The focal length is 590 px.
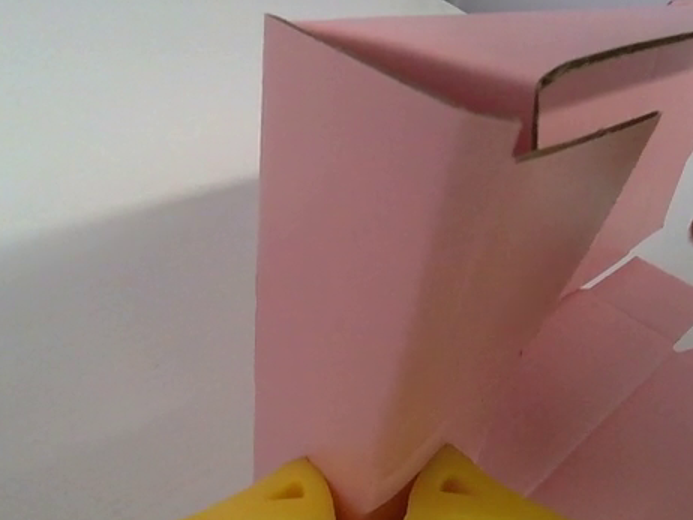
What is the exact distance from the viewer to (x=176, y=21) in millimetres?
361

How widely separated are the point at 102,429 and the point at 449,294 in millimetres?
124

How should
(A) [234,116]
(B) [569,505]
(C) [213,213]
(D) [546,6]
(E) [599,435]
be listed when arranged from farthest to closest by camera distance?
(D) [546,6], (A) [234,116], (C) [213,213], (E) [599,435], (B) [569,505]

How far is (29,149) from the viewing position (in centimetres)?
23.4

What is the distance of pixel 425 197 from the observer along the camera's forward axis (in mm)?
60

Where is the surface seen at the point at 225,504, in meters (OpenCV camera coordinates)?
(-0.015, 0.031, 0.075)

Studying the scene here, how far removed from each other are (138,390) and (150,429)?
1.3cm

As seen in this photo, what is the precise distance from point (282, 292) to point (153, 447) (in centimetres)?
9.2

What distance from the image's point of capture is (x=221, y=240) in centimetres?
22.4

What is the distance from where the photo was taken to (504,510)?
7.2 centimetres

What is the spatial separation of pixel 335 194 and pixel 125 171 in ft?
0.626

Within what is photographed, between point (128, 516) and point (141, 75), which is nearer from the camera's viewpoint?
point (128, 516)

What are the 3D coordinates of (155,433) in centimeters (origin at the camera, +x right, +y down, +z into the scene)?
(-5.1, 4.7, 15.8)

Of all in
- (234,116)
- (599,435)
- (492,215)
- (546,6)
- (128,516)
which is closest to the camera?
(492,215)

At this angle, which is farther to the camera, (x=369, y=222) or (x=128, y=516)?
(x=128, y=516)

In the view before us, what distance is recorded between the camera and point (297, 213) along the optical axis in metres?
0.078

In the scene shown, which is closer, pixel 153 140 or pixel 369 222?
pixel 369 222

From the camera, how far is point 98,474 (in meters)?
0.146

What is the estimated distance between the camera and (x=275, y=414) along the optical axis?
96 mm

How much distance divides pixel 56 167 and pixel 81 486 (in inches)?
5.27

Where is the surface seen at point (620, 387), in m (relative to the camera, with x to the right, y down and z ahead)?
(0.104, 0.048, 0.217)

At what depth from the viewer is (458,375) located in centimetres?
7.9
